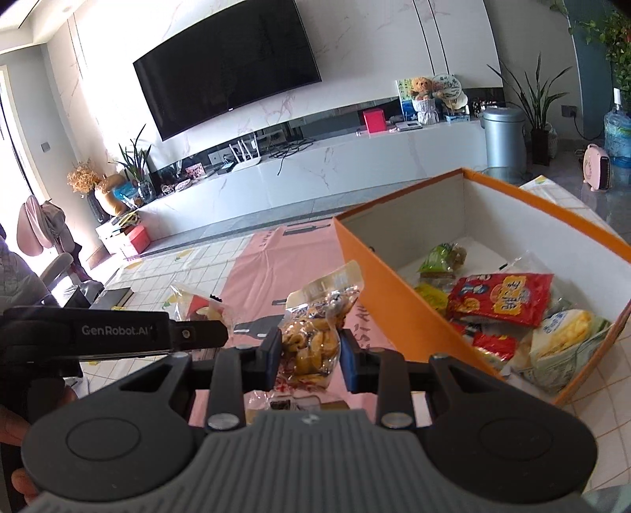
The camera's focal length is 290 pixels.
Which has more distance from the camera: the surface at (x=263, y=336) or the surface at (x=483, y=381)?
Answer: The surface at (x=263, y=336)
Looking at this photo, what's the depth of the surface at (x=133, y=130) (inches)?
Answer: 71.3 in
Taking depth into account, what's the distance between the surface at (x=175, y=236) and the surface at (x=263, y=336) (inches)?
Answer: 75.4 in
Order the surface at (x=175, y=236) and the surface at (x=524, y=260) by distance to the camera: which is closest?
Answer: The surface at (x=524, y=260)
